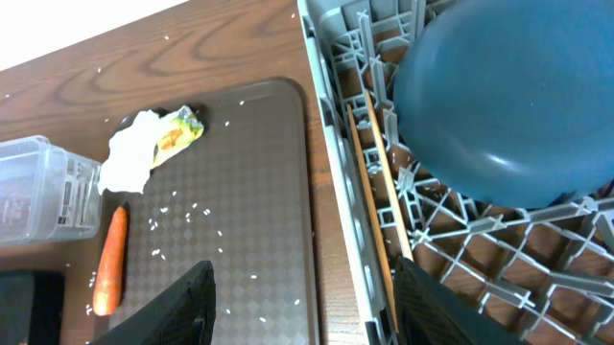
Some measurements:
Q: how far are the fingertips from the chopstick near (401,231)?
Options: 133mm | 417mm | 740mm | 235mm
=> 235mm
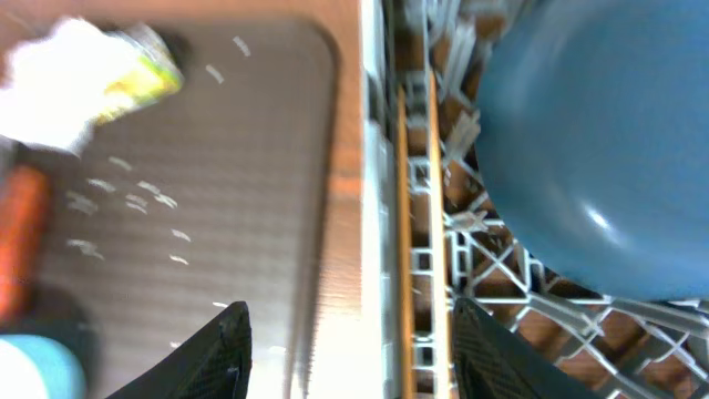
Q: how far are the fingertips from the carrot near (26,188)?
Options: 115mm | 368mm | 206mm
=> 368mm
